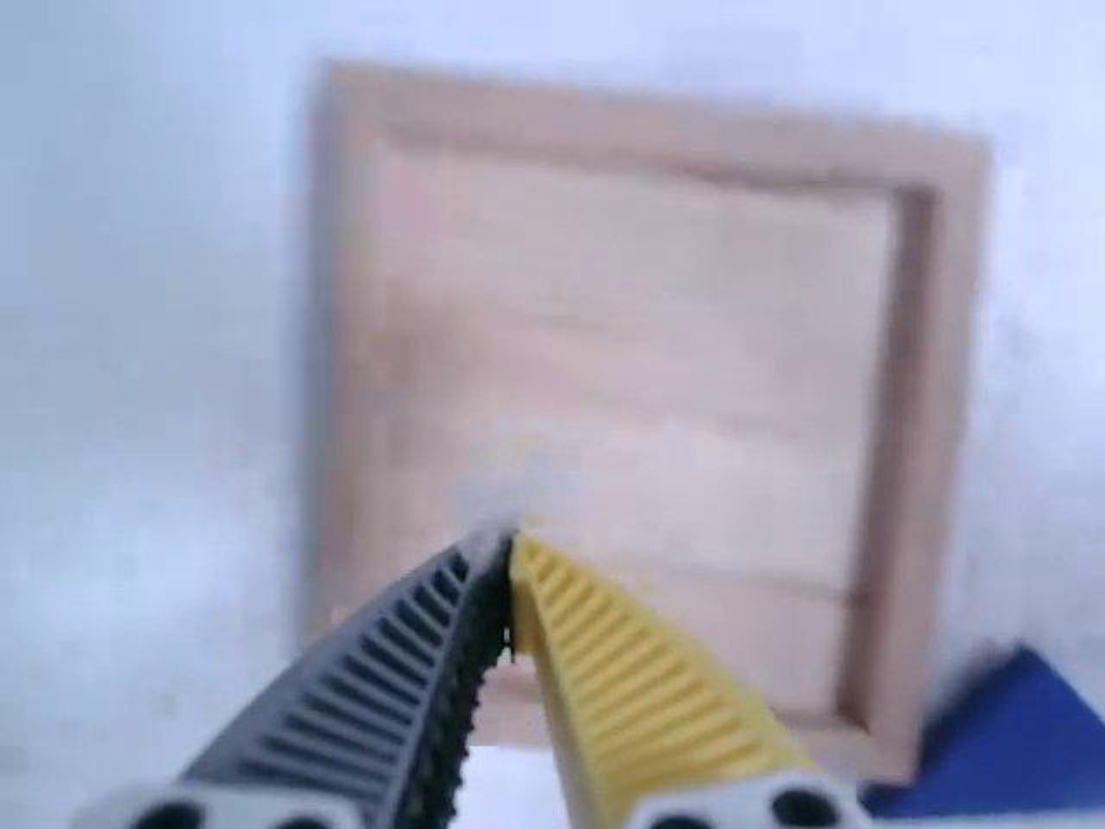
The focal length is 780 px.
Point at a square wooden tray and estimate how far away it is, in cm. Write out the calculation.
Location: (940, 415)
Opposite edges: (313, 387), (957, 458)
Apparent span = sqrt((957 - 313)**2 + (458 - 387)**2) = 648 px
Physical span ~ 12.8 cm
Distance from the camera = focal length * physical span / apparent span = 780 * 12.8 / 648 = 15.4 cm
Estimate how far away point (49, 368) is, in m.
0.150
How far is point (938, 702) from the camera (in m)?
0.165
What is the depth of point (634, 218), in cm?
15.0
